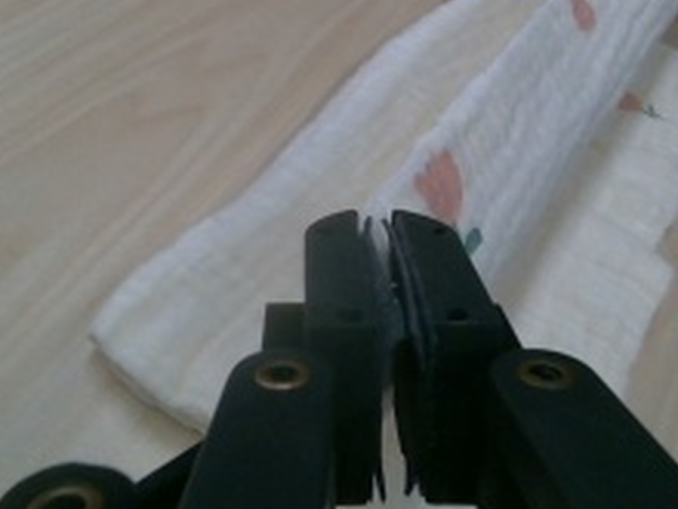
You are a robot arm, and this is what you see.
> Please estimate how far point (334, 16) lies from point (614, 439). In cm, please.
25.2 centimetres
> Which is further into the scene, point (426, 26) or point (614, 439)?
point (426, 26)
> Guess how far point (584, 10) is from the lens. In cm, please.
22.5 centimetres
